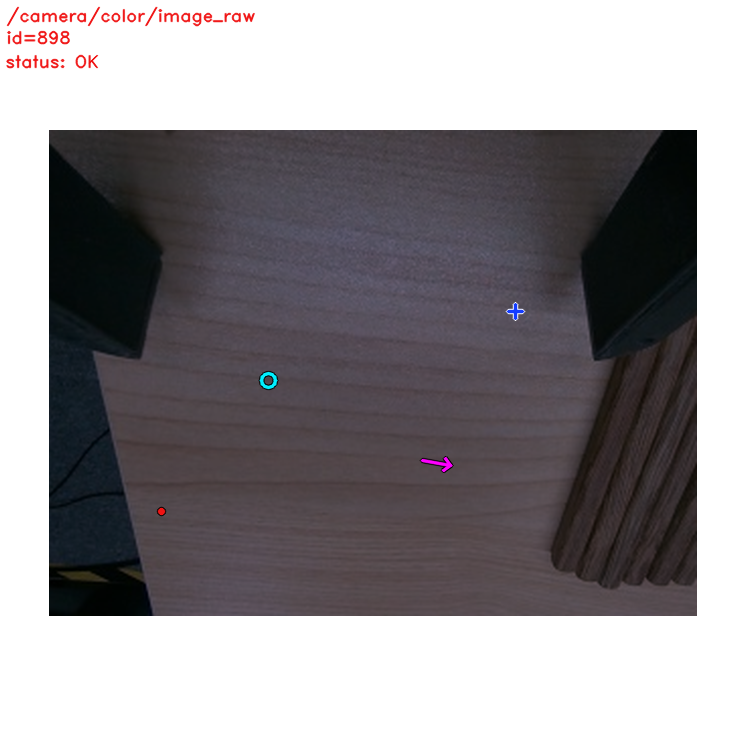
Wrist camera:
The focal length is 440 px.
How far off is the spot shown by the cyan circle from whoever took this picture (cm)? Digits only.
11.2

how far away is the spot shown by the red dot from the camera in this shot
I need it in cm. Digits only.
13.5

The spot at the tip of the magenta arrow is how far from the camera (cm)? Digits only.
12.0

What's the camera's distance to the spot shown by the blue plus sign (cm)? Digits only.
9.9

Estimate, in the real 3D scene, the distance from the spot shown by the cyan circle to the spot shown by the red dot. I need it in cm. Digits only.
5.8

